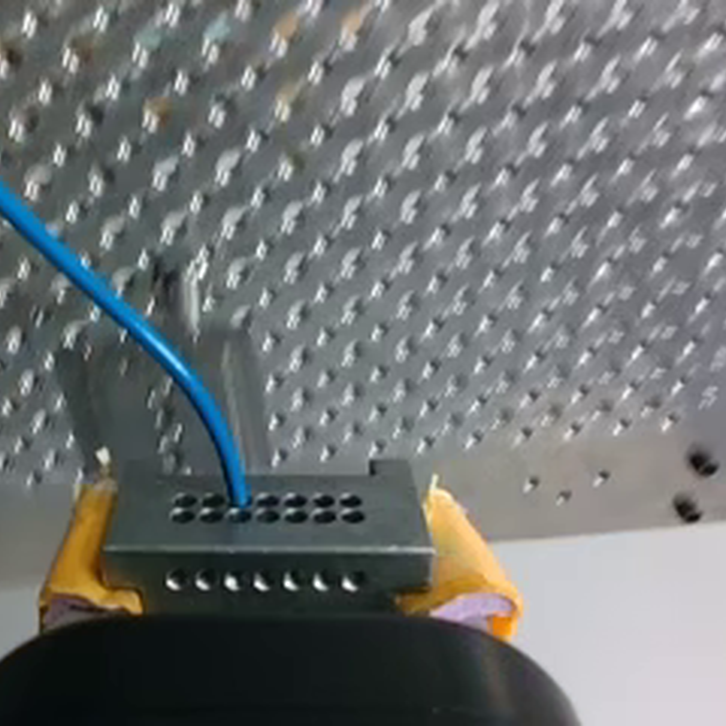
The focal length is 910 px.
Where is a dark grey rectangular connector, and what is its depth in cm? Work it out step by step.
Location: (325, 549)
Opposite edges: (107, 536), (428, 536)
Apparent size = 428 - 107 = 321 px
Physical size ~ 4.0 cm
Distance = focal length * physical size / apparent size = 910 * 4.0 / 321 = 11.3 cm
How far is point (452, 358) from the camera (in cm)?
34.6
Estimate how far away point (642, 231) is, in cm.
32.0
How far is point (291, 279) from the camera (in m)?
0.32
